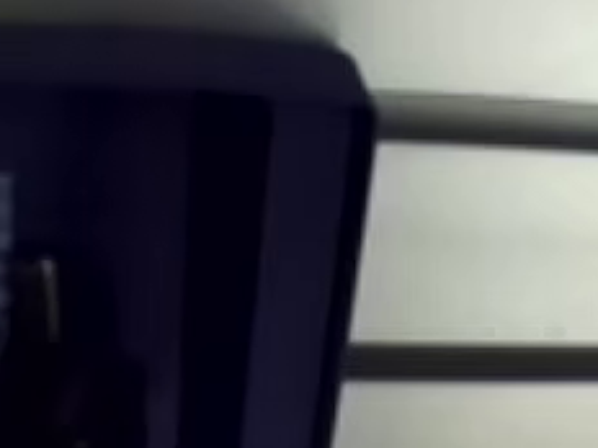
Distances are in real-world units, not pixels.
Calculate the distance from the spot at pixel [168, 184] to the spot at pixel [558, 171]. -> About 7.0 centimeters apart.
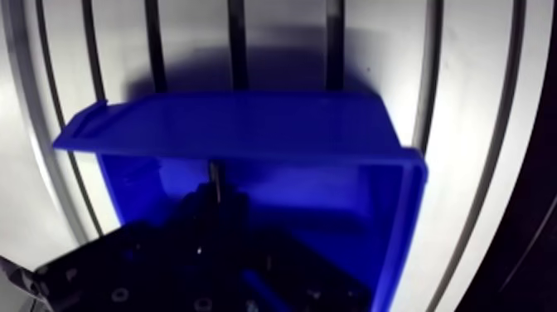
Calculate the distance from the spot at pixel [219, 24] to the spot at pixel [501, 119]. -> About 17.0 centimeters apart.
